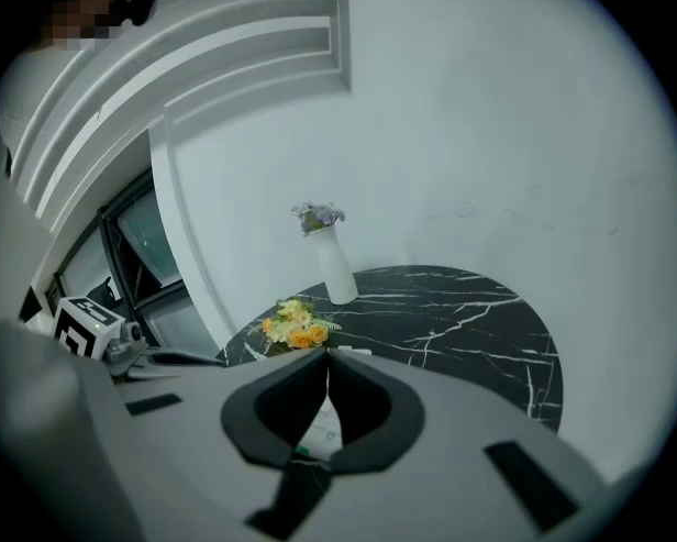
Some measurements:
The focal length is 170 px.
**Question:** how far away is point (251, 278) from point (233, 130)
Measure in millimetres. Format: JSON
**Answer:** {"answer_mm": 705}

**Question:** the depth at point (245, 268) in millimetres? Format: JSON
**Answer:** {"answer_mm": 692}

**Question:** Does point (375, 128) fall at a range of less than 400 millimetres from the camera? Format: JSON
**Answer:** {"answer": false}

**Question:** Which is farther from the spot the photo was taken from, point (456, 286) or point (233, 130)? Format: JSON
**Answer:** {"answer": "point (233, 130)"}

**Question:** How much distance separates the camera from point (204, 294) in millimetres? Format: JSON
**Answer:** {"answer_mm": 633}

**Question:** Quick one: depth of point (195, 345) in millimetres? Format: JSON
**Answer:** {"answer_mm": 1027}

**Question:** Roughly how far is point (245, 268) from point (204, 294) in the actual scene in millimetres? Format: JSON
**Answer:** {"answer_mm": 230}

